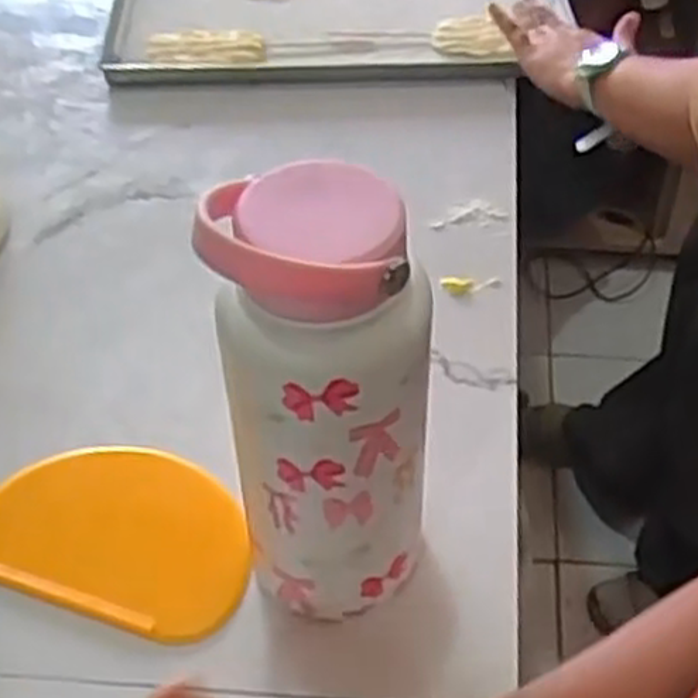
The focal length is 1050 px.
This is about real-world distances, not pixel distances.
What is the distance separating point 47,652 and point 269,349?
0.745 feet

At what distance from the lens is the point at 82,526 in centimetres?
58.2

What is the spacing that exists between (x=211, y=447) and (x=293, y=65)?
398mm

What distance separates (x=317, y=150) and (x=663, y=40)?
1096mm

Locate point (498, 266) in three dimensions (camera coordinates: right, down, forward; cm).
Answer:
(10.4, -5.8, 72.1)

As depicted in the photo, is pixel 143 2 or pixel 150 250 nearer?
pixel 150 250

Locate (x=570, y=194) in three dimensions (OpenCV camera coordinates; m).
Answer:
(0.416, -0.291, 1.930)

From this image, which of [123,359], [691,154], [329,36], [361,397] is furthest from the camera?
[329,36]

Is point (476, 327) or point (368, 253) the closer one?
point (368, 253)

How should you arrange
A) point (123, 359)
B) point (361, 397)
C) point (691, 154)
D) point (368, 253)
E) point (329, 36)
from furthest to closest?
point (329, 36) → point (691, 154) → point (123, 359) → point (361, 397) → point (368, 253)

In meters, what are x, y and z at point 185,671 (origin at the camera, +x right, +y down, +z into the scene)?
(-0.078, 0.156, 0.528)

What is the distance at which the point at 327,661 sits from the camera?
52.6cm

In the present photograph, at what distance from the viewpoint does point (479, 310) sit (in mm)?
694

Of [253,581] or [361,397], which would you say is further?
[253,581]

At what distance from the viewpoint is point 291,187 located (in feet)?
1.347

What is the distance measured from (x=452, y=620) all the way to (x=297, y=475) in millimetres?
144

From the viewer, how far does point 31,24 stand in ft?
3.064

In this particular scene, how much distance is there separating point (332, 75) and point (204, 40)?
0.401 ft

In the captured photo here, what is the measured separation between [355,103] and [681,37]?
3.460 ft

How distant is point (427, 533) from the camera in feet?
1.908

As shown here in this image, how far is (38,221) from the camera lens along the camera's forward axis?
77.1cm

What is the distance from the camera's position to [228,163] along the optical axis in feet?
2.631

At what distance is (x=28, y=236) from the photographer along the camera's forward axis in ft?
2.523
